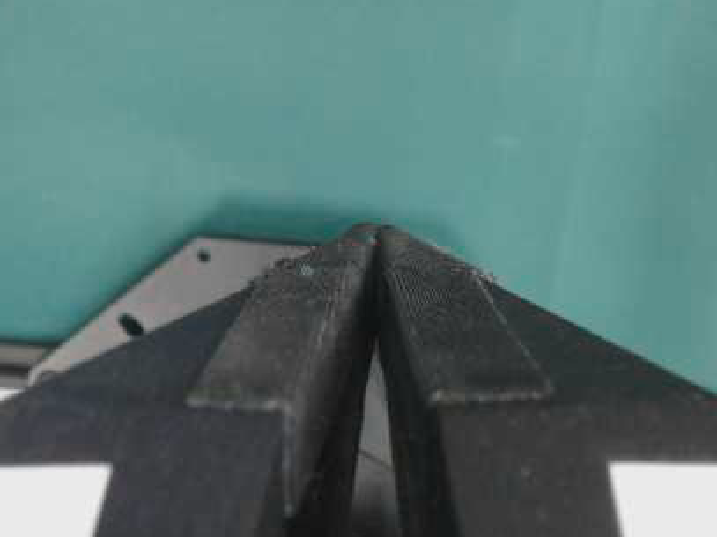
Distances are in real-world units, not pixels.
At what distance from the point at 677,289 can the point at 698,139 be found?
0.196 ft

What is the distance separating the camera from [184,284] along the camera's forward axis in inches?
16.04

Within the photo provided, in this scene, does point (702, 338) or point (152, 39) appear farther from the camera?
point (702, 338)

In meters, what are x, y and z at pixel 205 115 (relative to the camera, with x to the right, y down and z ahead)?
(-0.056, -0.056, 0.407)

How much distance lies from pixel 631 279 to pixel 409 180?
9.6 centimetres

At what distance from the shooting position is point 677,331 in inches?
17.45

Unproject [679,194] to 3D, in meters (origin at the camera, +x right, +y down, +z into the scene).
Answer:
(0.122, -0.028, 0.425)

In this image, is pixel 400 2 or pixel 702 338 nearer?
pixel 400 2

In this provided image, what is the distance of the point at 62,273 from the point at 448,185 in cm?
14.9

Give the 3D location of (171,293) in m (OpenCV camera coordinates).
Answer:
(-0.068, 0.009, 0.409)

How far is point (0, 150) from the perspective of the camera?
1.339ft

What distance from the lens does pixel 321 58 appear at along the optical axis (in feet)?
1.321

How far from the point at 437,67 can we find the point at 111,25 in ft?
0.387

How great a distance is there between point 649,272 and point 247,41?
177 mm

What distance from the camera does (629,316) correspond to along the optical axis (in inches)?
17.34

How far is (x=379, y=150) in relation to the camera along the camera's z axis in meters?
0.414

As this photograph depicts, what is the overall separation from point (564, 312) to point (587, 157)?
62 millimetres

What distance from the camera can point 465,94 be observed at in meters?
0.409

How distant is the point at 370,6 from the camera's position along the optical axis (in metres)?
0.397

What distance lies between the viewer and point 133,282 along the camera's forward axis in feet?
1.391
